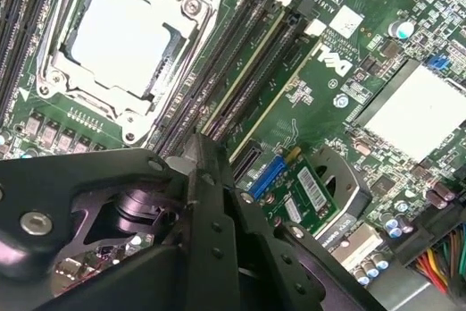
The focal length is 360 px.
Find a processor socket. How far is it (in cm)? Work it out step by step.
Position in the image: (138, 25)
Endpoints: (71, 8), (187, 68)
Size in pixels = √((187 - 71)² + (68 - 8)²) = 131 px
Physical size ≈ 6.6 cm
Depth = focal length × physical size / size in pixels = 360 × 6.6 / 131 = 18.1 cm
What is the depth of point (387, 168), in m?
0.22
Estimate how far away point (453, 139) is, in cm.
20.8
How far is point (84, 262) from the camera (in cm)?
25.4
